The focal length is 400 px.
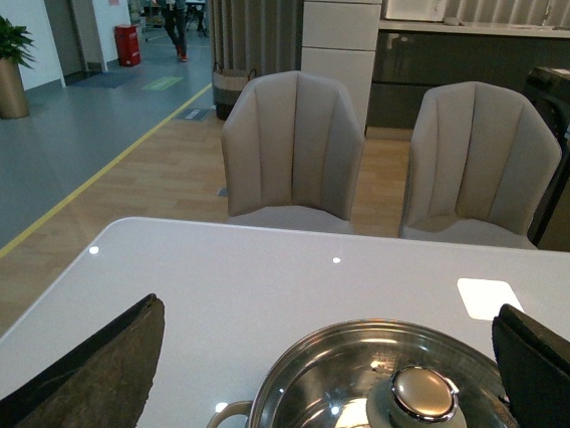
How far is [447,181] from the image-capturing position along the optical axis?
132.6 centimetres

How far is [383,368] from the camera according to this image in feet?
1.250

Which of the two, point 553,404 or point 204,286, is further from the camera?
point 204,286

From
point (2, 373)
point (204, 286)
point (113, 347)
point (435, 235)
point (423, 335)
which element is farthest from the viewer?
point (435, 235)

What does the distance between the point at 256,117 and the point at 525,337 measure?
132.4cm

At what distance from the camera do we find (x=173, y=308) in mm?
619

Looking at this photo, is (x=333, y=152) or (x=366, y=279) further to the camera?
(x=333, y=152)

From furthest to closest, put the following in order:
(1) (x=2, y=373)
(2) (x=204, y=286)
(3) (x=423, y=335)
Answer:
(2) (x=204, y=286) > (1) (x=2, y=373) > (3) (x=423, y=335)

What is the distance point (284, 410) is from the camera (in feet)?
1.103

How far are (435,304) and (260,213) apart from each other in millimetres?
918

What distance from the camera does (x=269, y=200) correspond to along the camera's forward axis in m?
1.512

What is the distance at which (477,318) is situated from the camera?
0.605 metres

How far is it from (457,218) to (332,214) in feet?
1.445

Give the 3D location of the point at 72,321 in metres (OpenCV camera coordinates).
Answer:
(-0.318, 0.160, 0.594)

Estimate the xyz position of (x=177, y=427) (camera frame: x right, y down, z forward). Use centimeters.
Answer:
(-12.1, 23.9, 43.9)

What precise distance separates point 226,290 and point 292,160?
0.858 m

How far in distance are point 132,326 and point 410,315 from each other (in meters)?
0.588

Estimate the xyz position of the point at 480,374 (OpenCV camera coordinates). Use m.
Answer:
(0.174, 0.142, 0.347)

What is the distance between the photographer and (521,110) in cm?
121.5

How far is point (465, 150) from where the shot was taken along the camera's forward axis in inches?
50.76

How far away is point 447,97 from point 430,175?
0.240m

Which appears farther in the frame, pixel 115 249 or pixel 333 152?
pixel 333 152

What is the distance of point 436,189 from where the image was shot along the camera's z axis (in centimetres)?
133.9
